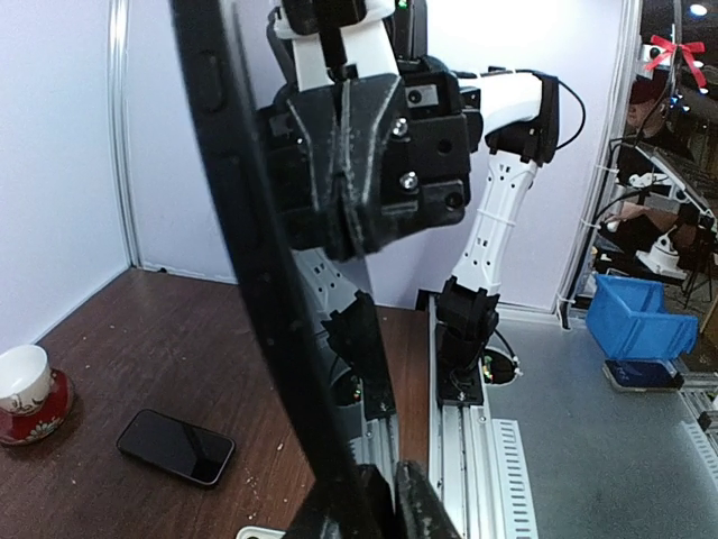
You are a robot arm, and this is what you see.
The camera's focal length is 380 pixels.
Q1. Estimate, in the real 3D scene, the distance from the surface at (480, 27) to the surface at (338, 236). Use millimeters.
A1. About 645 mm.

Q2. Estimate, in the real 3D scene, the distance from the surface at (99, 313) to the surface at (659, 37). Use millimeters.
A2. About 1163 mm.

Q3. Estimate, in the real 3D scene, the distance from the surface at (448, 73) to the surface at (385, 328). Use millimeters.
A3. About 554 mm.

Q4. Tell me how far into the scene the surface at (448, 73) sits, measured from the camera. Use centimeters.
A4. About 15 cm.

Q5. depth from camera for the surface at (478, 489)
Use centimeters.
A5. About 39 cm.

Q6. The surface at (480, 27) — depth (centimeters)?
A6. About 53 cm.

